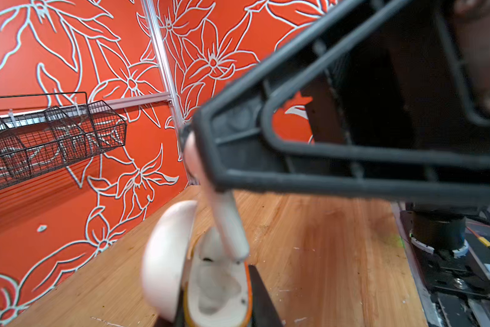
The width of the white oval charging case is 1.4 centimeters.
